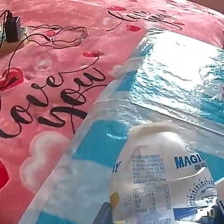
Pick the nearer of the white plastic bottle near 164,183 and the spot at 70,136.
Should be the white plastic bottle near 164,183.
Determine whether the pink bed near 30,65 or the spot at 48,140 is closer to the camera.
The spot at 48,140 is closest.
Has the spot at 23,144 got more than 17 centimeters of space between it and the camera? Reply YES or NO.
YES
What is the depth value of the spot at 22,190?
Looks like 24.6 centimeters.
The spot at 23,144 from the white plastic bottle near 164,183, distance?
Looks like 26.4 centimeters.
Tell me the distance from the camera to the spot at 102,37.
Somewhere near 61.7 centimeters.
